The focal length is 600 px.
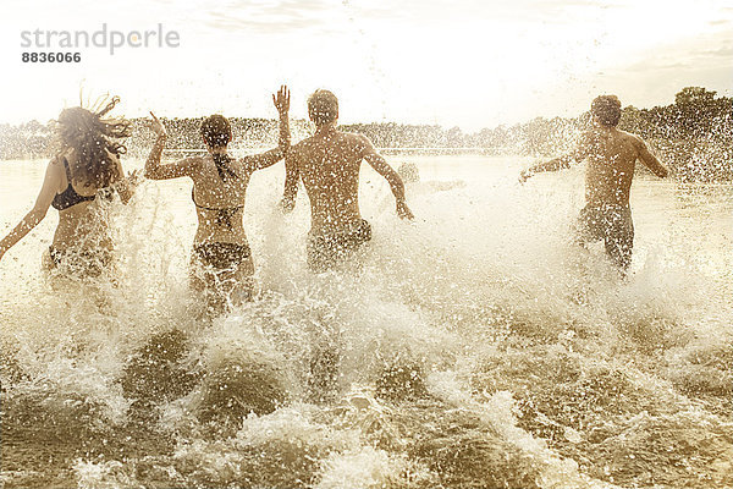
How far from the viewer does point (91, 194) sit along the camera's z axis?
5012 mm

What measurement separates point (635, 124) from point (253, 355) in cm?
4777

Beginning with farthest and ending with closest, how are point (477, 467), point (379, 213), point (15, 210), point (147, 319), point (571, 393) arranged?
point (15, 210), point (379, 213), point (147, 319), point (571, 393), point (477, 467)

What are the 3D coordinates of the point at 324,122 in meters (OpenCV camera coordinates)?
(-0.39, -1.13, 5.55)

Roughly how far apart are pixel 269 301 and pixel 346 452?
2267 millimetres

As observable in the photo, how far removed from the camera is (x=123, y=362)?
5.00 metres

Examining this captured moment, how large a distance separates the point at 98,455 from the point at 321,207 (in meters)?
2.89

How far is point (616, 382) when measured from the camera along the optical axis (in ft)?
15.4

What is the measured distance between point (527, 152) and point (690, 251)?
417cm

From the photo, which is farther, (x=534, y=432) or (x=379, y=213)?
(x=379, y=213)

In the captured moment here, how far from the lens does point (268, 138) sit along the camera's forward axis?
29.9 ft

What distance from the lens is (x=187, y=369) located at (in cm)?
491

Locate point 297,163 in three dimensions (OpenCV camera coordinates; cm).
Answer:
(-65, -77, 563)

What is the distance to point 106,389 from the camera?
446 cm

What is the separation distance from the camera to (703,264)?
8.63 metres

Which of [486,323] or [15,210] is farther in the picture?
[15,210]

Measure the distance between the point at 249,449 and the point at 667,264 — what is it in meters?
6.98

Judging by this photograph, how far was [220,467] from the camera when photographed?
3.43 meters

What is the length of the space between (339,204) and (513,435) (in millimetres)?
2711

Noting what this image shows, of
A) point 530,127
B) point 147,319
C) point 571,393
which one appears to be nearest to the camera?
point 571,393

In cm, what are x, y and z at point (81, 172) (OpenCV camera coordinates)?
(-233, -58, 489)

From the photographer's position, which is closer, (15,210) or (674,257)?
(674,257)

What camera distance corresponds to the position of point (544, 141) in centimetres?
1206
